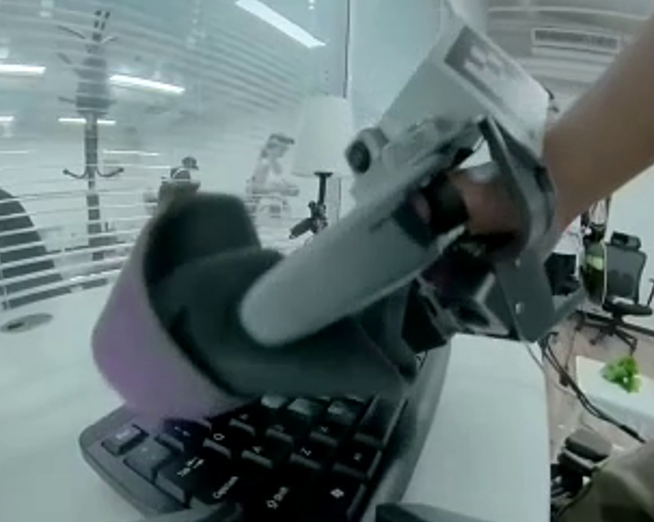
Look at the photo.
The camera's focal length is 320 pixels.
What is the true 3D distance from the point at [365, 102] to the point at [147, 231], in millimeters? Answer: 1211
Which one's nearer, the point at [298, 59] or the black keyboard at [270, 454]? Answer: black keyboard at [270, 454]
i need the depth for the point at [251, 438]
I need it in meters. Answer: 0.134
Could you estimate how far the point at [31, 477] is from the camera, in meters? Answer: 0.106
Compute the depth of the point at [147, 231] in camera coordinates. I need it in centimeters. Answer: 9.9
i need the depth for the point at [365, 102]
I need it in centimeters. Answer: 115.8
